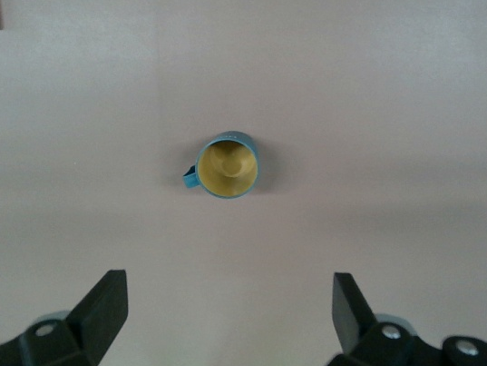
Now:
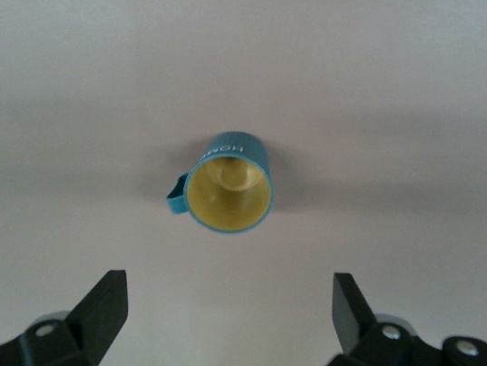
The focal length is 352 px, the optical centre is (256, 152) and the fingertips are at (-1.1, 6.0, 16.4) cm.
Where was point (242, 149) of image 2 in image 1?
[236, 137]
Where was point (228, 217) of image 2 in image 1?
[228, 190]
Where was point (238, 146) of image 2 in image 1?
[234, 135]
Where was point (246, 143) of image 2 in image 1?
[239, 136]
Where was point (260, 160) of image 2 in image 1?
[250, 146]
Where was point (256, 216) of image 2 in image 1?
[248, 186]
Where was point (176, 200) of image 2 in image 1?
[190, 176]
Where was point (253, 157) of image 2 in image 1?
[244, 142]
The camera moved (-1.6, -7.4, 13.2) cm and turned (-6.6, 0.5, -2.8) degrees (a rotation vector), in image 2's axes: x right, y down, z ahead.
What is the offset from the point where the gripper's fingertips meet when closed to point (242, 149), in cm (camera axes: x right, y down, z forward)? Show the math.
Match in image 1: (236, 137)
Lens distortion: small
With the camera's turn undone = (236, 137) rotated by (6.6, -0.5, 2.8) degrees = (234, 95)
Disparity in y = 95 - 149 = -54 px
Pixels from centre = 95 - 152 = -57 px
Depth = (focal length * move down - pixels from centre * move ahead) / disparity = (352 * (-7.4) - (-57) * 13.2) / (-54) = (-2604.8 - (-752.4)) / (-54) = -1852.4 / (-54) = 34.3 cm
Right of the camera = (x - centre x) * depth / focal length = (242 - 256) * 34.3 / 352 = -1.4 cm
Down from the camera = (y - centre y) * depth / focal length = (149 - 152) * 34.3 / 352 = -0.3 cm
Offset = (right, down, depth) - fingertips = (-1.4, -0.3, 34.3) - (-1.1, 6.0, 16.4) = (-0.3, -6.3, 17.9) cm
Between the fingers? no
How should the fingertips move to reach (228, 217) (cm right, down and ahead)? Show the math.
Match in image 1: (228, 190)
Lens distortion: small
With the camera's turn undone = (228, 190) rotated by (6.6, -0.5, 2.8) degrees = (224, 148)
Disparity in y = 148 - 217 = -69 px
Pixels from centre = 148 - 152 = -4 px
Depth = (focal length * move down - pixels from centre * move ahead) / disparity = (352 * (-7.4) - (-4) * 13.2) / (-69) = (-2604.8 - (-52.8)) / (-69) = -2552 / (-69) = 37.0 cm
Right of the camera = (x - centre x) * depth / focal length = (228 - 256) * 37.0 / 352 = -2.9 cm
Down from the camera = (y - centre y) * depth / focal length = (217 - 152) * 37.0 / 352 = 6.8 cm
Offset = (right, down, depth) - fingertips = (-2.9, 6.8, 37.0) - (-1.1, 6.0, 16.4) = (-1.8, 0.8, 20.6) cm
Between the fingers? no
